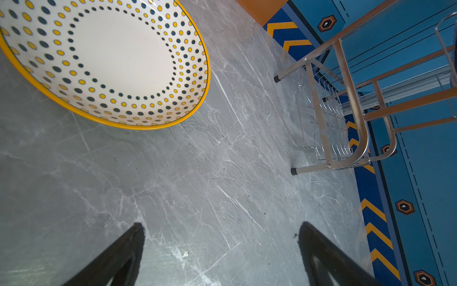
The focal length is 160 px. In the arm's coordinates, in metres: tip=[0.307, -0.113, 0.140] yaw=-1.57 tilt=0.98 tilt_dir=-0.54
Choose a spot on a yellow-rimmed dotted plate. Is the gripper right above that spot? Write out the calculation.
Yellow-rimmed dotted plate: pixel (115, 58)
Going straight down, the gripper lands at: (158, 214)
Error right in the picture ≈ -0.075 m
Error up in the picture ≈ 0.169 m
Picture right, in the arm's axes = (cos(yaw), sin(yaw)) = (cos(-1.57), sin(-1.57)) = (0.001, -1.000)
Picture up, in the arm's axes = (-sin(yaw), cos(yaw)) = (1.000, 0.001)
Move = error right × picture right + error up × picture up = -0.075 × (0.001, -1.000) + 0.169 × (1.000, 0.001) = (0.169, 0.075) m
New position = tip + move = (0.307, -0.113) + (0.169, 0.075) = (0.476, -0.038) m
Length of the move = √(0.169² + 0.075²) = 0.185 m
Lined up (within 0.02 m)? 0.185 ≥ 0.02, so no
